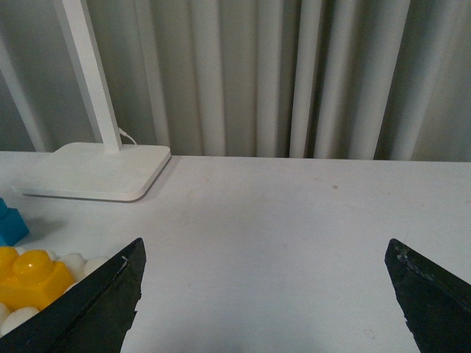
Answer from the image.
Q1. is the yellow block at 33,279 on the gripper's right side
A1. no

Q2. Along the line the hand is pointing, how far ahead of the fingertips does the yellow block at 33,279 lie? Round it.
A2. Measured along the approach axis, the fingertips are short of the yellow block at 33,279 by 8 cm.

